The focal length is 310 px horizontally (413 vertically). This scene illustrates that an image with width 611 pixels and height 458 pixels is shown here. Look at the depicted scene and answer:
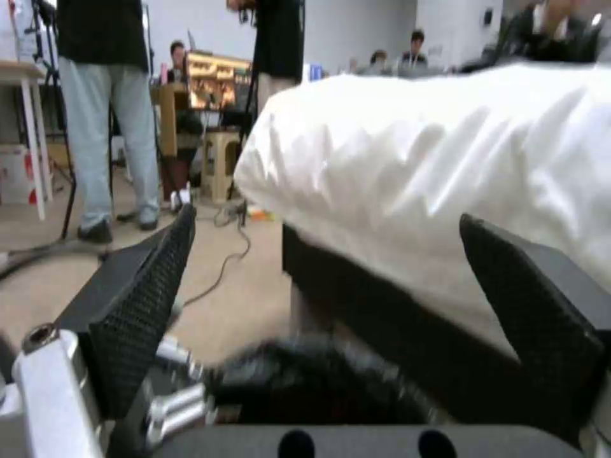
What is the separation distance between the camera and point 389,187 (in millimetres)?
378

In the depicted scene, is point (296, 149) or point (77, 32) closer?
point (296, 149)

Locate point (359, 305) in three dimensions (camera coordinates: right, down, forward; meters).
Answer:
(0.097, 0.105, 0.556)

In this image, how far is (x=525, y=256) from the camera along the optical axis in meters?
0.088

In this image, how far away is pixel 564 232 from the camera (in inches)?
9.71

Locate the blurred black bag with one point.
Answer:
(319, 382)

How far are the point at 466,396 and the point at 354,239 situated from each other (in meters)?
0.211

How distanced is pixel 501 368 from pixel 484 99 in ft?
0.740

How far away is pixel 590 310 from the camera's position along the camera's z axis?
0.235ft

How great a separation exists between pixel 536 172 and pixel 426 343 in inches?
9.33

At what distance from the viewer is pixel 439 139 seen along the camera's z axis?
13.16 inches

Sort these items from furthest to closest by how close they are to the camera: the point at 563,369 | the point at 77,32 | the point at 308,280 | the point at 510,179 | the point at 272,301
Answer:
the point at 77,32 → the point at 272,301 → the point at 308,280 → the point at 510,179 → the point at 563,369

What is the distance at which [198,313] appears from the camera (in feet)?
3.376

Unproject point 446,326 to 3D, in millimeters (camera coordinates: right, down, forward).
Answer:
(186, 98, 404)

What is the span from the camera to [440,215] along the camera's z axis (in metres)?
0.324

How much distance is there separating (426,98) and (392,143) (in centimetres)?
5.4

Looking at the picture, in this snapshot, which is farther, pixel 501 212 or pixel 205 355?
pixel 205 355

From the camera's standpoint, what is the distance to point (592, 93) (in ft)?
0.799
